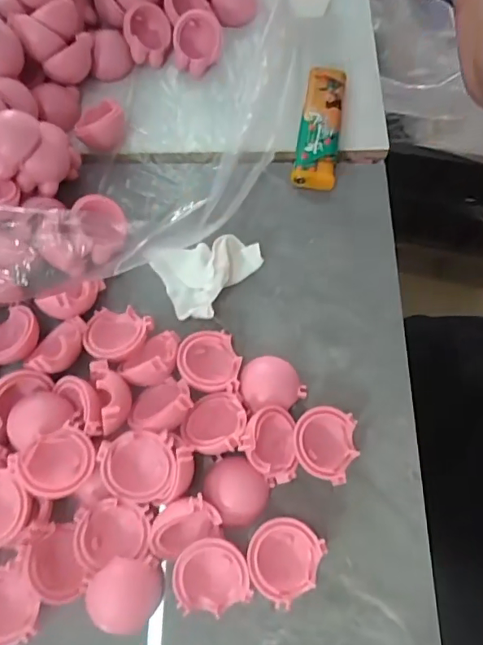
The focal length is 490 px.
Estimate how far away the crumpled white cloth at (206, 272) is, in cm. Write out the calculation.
Opposite edges: (153, 270), (259, 244)
True size: about 5.5 cm
Size in pixels = sqrt((259 - 153)^2 + (270 - 244)^2) = 109 px
Depth = focal length * true size / size in pixels = 490 * 5.5 / 109 = 24.7 cm
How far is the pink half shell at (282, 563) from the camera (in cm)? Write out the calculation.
Opposite edges: (286, 517), (286, 609)
True size: about 3.8 cm
Size in pixels = 609 - 517 = 92 px
Depth = focal length * true size / size in pixels = 490 * 3.8 / 92 = 20.2 cm
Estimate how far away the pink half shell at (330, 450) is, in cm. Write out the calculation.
Opposite edges: (332, 406), (332, 485)
True size: about 3.4 cm
Size in pixels = 485 - 406 = 79 px
Depth = focal length * true size / size in pixels = 490 * 3.4 / 79 = 21.1 cm
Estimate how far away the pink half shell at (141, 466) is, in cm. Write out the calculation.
Opposite edges: (96, 459), (175, 459)
True size: about 3.3 cm
Size in pixels = 175 - 96 = 79 px
Depth = focal length * true size / size in pixels = 490 * 3.3 / 79 = 20.5 cm
